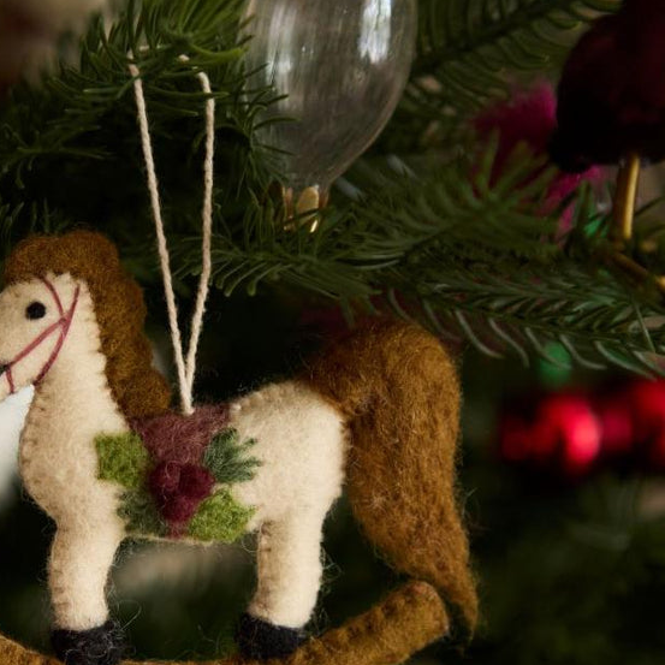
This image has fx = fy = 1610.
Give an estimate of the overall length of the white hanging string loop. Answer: 0.065 m
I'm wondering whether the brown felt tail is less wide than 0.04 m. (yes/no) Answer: Yes
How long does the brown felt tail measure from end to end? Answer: 0.061 m
